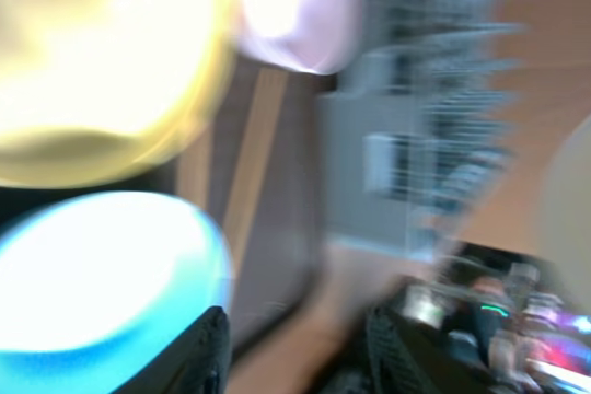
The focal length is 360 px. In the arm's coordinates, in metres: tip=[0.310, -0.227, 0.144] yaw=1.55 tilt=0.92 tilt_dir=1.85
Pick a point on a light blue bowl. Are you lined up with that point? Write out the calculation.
Light blue bowl: at (74, 286)
Spot straight below the gripper: (83, 226)
Error right in the image ≈ -0.004 m
Error up in the image ≈ -0.036 m
Image right, in the arm's axes = (cos(yaw), sin(yaw)) = (cos(1.55), sin(1.55)) = (0.021, 1.000)
Image up, in the arm's axes = (-sin(yaw), cos(yaw)) = (-1.000, 0.021)
Move = error right × image right + error up × image up = -0.004 × (0.021, 1.000) + (-0.036) × (-1.000, 0.021) = (0.036, -0.005) m
New position = tip + move = (0.310, -0.227) + (0.036, -0.005) = (0.346, -0.232) m
Distance to move = √(0.036² + (-0.005)²) = 0.036 m
Lined up (within 0.02 m)? 0.036 ≥ 0.02, so no
